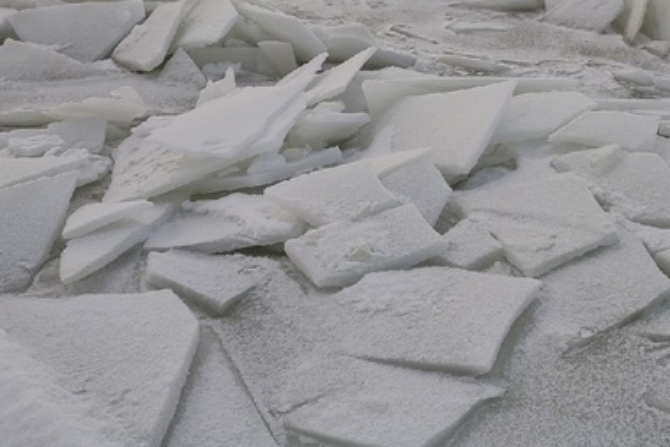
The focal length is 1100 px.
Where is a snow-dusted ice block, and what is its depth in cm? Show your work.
Pixel: (391, 412)
Opposite edges: (283, 423), (501, 394)
Span in pixels = √((501 - 283)² + (423 - 394)²) = 220 px
True span ≈ 61.0 cm
Depth = focal length × true span / span in pixels = 1100 × 61.0 / 220 = 305.0 cm
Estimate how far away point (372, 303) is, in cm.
351.2
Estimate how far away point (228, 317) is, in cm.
356.7
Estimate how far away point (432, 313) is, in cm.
344.5
